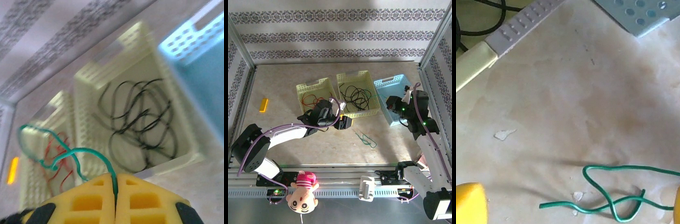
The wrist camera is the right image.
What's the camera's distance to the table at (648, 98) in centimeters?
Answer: 31.8 cm, roughly.
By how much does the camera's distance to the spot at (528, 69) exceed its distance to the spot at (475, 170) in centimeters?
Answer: 4.5 cm more distance.
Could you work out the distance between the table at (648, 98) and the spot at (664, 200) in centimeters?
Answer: It comes to 9.7 cm.
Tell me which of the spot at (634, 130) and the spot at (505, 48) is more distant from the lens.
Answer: That's the spot at (634, 130).
